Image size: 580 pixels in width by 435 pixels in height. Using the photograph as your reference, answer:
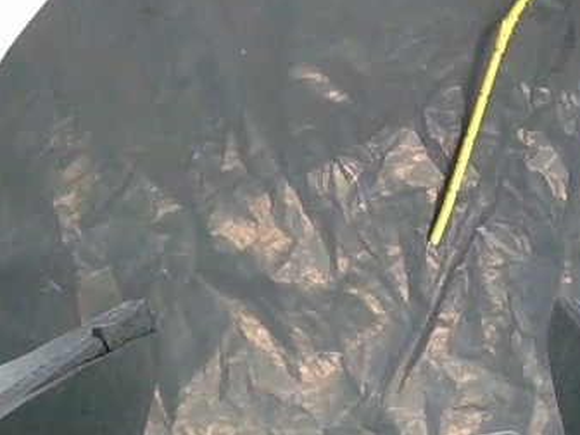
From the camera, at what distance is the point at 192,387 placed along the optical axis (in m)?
0.35

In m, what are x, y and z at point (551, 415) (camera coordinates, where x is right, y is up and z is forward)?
(0.161, -0.122, 0.400)

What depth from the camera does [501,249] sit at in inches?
15.77

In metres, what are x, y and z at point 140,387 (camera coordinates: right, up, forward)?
(-0.030, -0.035, 0.140)

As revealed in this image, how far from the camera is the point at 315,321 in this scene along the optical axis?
0.37 m

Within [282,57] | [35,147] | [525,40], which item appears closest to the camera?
[35,147]

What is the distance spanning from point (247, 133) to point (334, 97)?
54 mm

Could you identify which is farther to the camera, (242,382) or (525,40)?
(525,40)

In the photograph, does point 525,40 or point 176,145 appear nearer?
point 176,145

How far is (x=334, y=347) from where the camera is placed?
36.8cm

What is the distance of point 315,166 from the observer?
0.37 m

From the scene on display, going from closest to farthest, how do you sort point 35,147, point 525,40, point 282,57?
point 35,147 < point 282,57 < point 525,40

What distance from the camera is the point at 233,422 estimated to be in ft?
1.15

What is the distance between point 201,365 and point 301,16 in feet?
0.64

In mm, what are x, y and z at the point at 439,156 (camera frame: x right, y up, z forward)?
(88, 36, 393)

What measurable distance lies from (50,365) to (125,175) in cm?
24.7

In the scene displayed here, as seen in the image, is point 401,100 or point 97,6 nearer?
point 97,6

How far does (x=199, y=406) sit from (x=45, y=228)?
115mm

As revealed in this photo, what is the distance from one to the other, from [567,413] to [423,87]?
0.29m

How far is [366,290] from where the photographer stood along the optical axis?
37.5cm

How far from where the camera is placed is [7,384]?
0.10m

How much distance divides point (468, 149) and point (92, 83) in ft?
0.68

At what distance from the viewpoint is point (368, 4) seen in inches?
15.28
